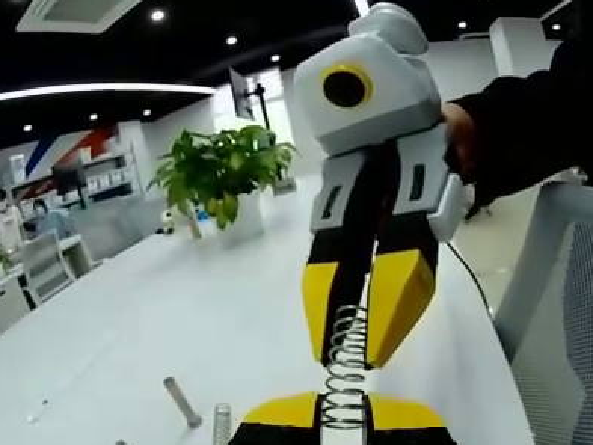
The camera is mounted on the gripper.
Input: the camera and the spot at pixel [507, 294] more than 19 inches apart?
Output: no
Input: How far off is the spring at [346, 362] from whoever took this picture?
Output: roughly 4.7 inches
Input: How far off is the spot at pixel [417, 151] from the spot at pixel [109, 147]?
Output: roughly 275.7 inches
